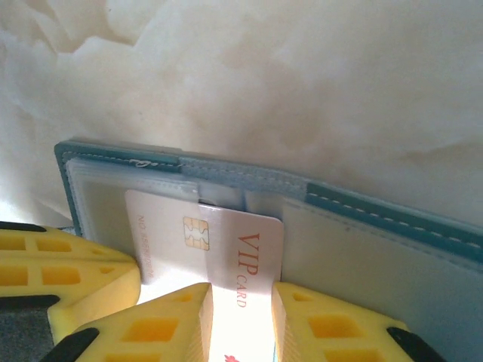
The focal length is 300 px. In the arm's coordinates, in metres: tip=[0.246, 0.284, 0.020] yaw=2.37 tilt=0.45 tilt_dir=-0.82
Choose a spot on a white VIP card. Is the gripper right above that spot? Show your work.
White VIP card: at (190, 243)
Going straight down, the gripper lands at: (245, 293)
Gap right in the image ≈ -0.020 m
Gap up in the image ≈ 0.013 m
Image right, in the arm's axes = (cos(yaw), sin(yaw)) = (cos(2.37), sin(2.37)) = (-0.717, 0.697)
Image up, in the arm's axes = (-sin(yaw), cos(yaw)) = (-0.697, -0.717)
Move = gap right * image right + gap up * image up = -0.020 * (-0.717, 0.697) + 0.013 * (-0.697, -0.717) = (0.005, -0.023) m
Target = tip + move = (0.246, 0.284) + (0.005, -0.023) = (0.251, 0.261) m
Length of the move = sqrt(0.005^2 + (-0.023)^2) = 0.024 m
Lined up (within 0.02 m)? 0.024 >= 0.02, so no
